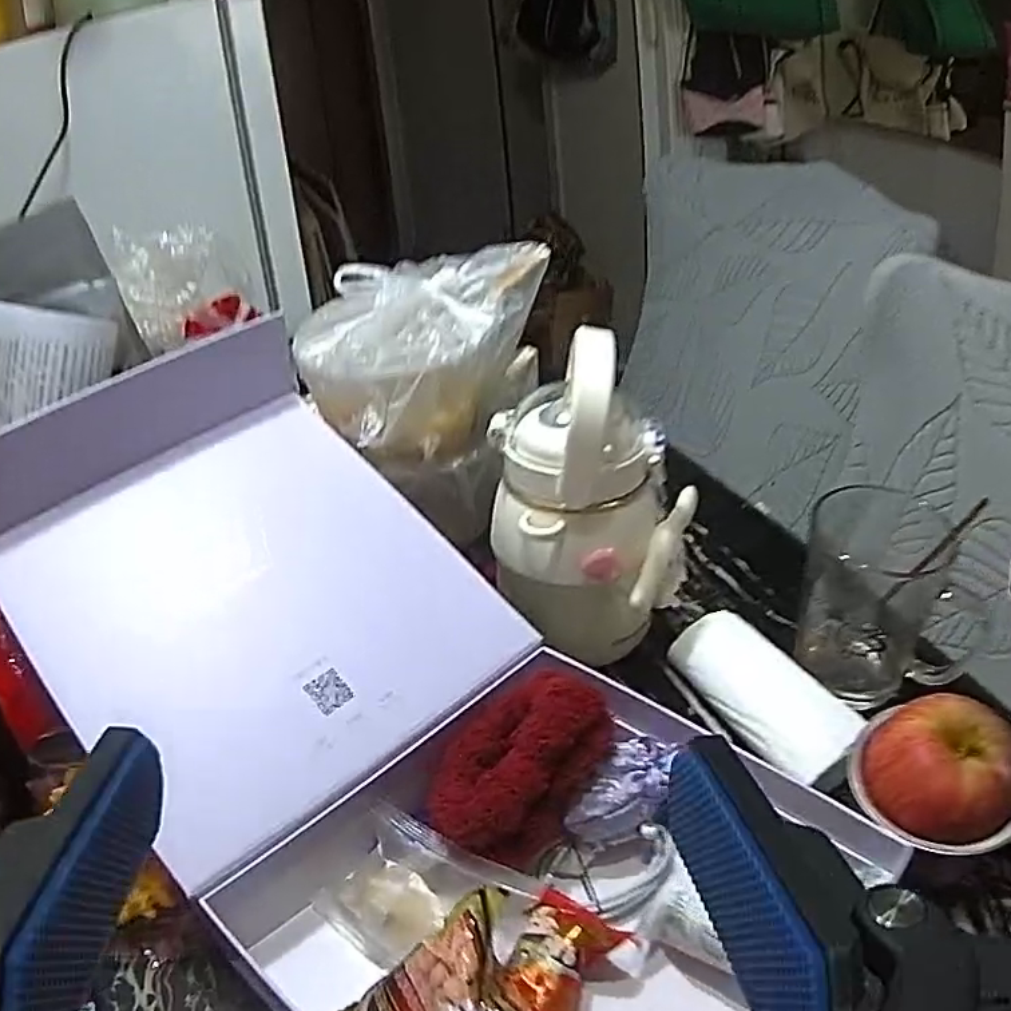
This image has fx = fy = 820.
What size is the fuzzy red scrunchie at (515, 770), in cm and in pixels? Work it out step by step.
Real size ≈ 9.5 cm
Edges: (462, 849), (573, 669)
Apparent size = √((573 − 462)² + (849 − 669)²) = 211 px
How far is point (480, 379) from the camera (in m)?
0.52
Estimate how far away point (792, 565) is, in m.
0.54
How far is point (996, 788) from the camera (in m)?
0.27
